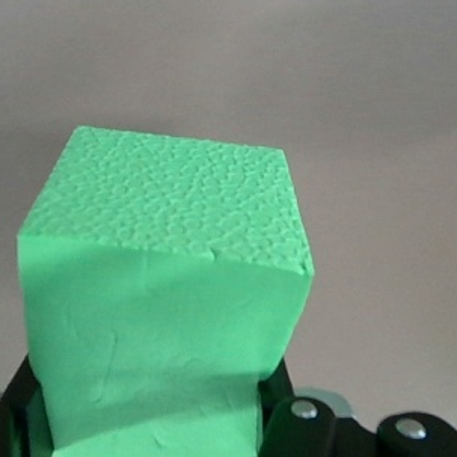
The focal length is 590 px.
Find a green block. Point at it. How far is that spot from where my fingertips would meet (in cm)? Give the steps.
Where the fingertips would meet: at (156, 358), depth ≈ 16.4 cm
Green block: at (166, 263), depth ≈ 11.2 cm
Forward = object depth - fingertip depth = 11.2 - 16.4 = -5.2 cm
Right of the fingertips ≈ 0.5 cm
Down from the fingertips ≈ -3.7 cm
Distance = sqrt(forward^2 + right^2 + down^2) = sqrt((-5.2)^2 + 0.5^2 + (-3.7)^2) = 6.4 cm
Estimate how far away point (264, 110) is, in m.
0.274
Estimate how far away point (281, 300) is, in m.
0.116
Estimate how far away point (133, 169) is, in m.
0.144
